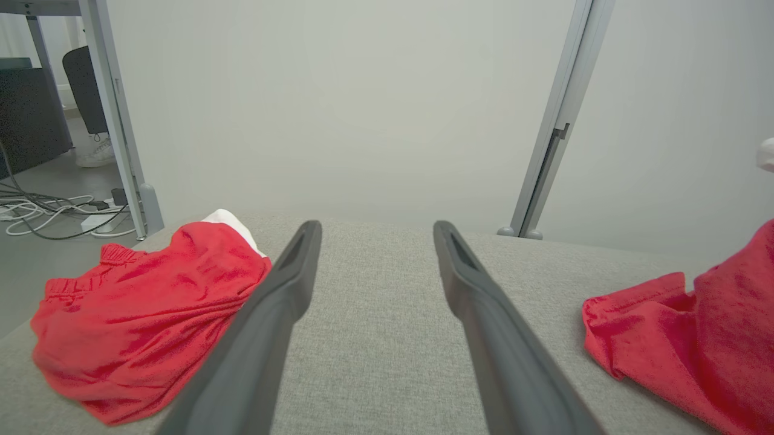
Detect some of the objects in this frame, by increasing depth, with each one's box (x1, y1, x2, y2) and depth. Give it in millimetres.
red cloth garment: [31, 222, 271, 425]; 179 mm
white partition panel: [537, 0, 774, 261]; 591 mm
white partition panel: [108, 0, 575, 233]; 644 mm
white power strip: [81, 207, 128, 234]; 997 mm
white shoe: [76, 137, 116, 168]; 1439 mm

